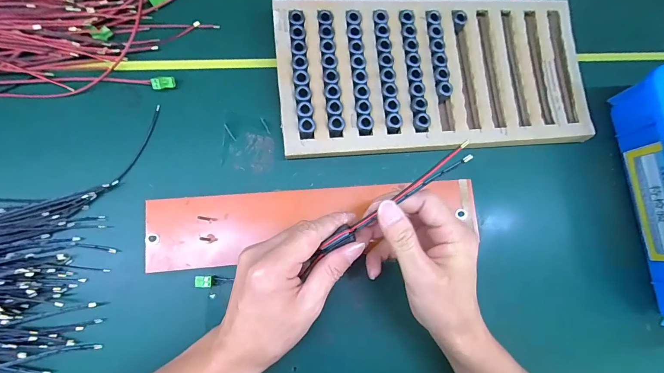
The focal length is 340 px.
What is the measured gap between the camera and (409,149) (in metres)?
0.38

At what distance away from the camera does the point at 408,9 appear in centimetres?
39.7

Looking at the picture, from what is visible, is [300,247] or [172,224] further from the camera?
[172,224]

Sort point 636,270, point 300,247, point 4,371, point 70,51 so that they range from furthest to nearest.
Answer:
point 636,270 → point 70,51 → point 4,371 → point 300,247

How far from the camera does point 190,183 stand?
36.9 centimetres

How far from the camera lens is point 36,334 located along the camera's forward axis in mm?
323

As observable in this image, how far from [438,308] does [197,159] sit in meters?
0.28

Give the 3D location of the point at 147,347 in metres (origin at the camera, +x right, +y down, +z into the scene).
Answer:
(-0.181, 0.157, 0.342)

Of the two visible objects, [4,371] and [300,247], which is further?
[4,371]

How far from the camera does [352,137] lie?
37.0 cm

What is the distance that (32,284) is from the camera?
328 millimetres

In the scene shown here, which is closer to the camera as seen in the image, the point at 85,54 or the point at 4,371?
the point at 4,371

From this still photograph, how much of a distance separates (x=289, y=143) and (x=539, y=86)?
1.009ft

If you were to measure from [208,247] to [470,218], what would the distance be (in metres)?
0.28

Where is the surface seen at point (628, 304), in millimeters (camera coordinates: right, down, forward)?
(352, 141, 399)

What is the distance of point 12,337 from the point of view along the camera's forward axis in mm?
319

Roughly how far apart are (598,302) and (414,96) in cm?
33.9

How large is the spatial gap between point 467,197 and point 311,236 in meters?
0.21

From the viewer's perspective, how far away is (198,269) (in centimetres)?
34.7

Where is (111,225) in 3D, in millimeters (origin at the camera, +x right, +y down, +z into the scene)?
(-221, 39, 352)

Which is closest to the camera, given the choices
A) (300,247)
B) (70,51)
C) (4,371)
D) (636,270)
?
(300,247)

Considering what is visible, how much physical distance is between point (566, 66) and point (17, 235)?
62.5cm

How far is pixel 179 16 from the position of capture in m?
0.40
